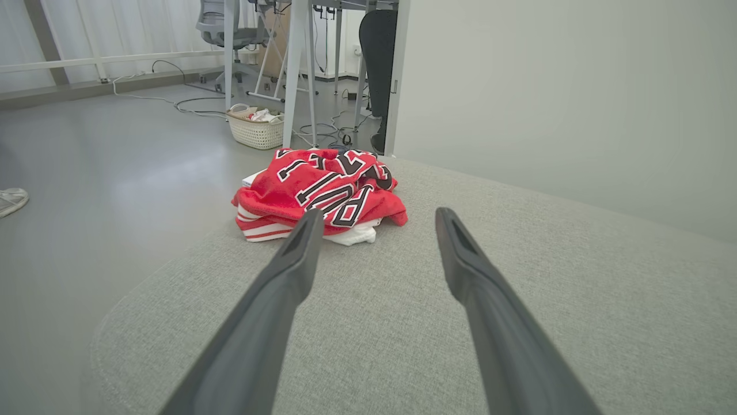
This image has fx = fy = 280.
<question>How far does the camera sit from the surface at (65, 172)? A rough figure will do.</question>
<answer>113 cm</answer>
<question>How far does the camera sit from the garment located at (317, 187)? A rough figure will do.</question>
<answer>28 cm</answer>
<question>How far does the camera sit from the surface at (236, 53)? A rough figure will do.</question>
<answer>249 cm</answer>
<question>How far does the camera sit from the pale woven basket located at (256, 129)? A rough figure will do.</question>
<answer>134 cm</answer>
<question>How far does the camera sit from the surface at (576, 310)? A rough figure will do.</question>
<answer>25 cm</answer>
<question>How far does the camera sit from the pale wall located at (547, 104)? A rough figure will do.</question>
<answer>59 cm</answer>
<question>So how far away from us is the surface at (601, 95) in this picture? A rough figure will do.</question>
<answer>53 cm</answer>
<question>What depth would a depth sensor at the camera report for the surface at (555, 144)? A rough figure will do.</question>
<answer>61 cm</answer>
